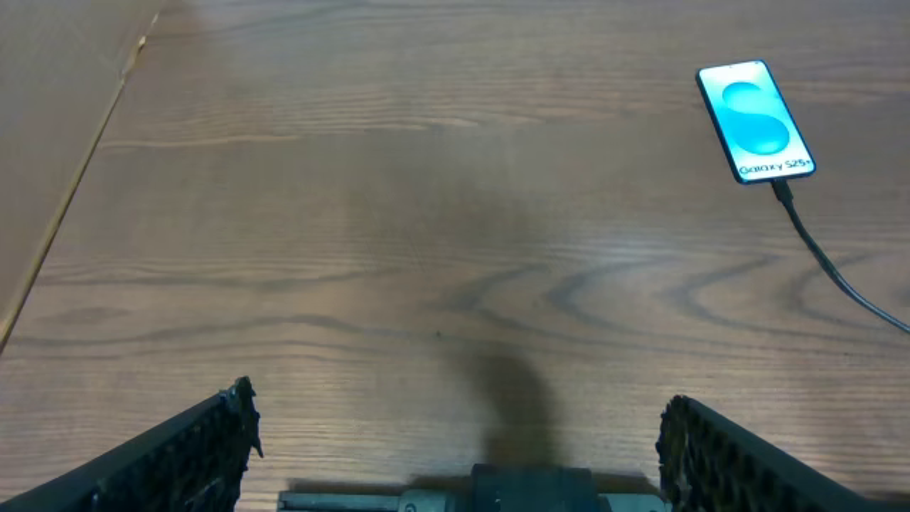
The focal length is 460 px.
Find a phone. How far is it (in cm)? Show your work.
Pixel: (765, 148)
Edge pixels: (718, 136), (787, 109)
Size in pixels = √((787 − 718)² + (136 − 109)²) = 74 px
True size ≈ 8.0 cm
Depth = focal length × true size ÷ size in pixels = 460 × 8.0 ÷ 74 = 49.7 cm
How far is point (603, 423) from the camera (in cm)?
39.3
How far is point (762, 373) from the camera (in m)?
0.392
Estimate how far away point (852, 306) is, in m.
0.405
